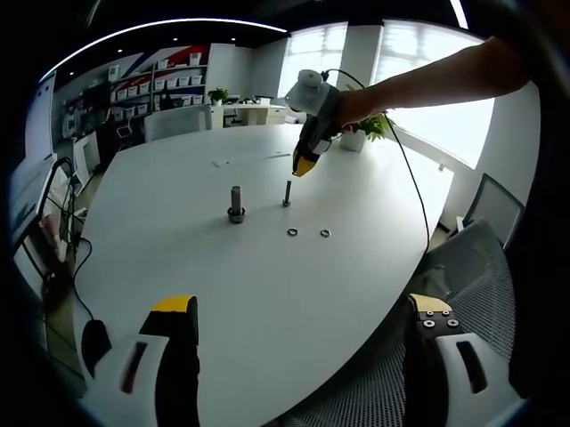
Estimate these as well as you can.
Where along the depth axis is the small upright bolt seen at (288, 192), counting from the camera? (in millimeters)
Maybe 408 millimeters.
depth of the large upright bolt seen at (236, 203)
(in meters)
About 0.331 meters from the camera.
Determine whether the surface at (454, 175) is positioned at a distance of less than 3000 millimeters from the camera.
yes
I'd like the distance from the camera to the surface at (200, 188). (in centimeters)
43.5 centimeters.
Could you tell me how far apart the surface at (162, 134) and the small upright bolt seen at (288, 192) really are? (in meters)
Just about 0.963 meters.
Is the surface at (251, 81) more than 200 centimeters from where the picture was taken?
yes
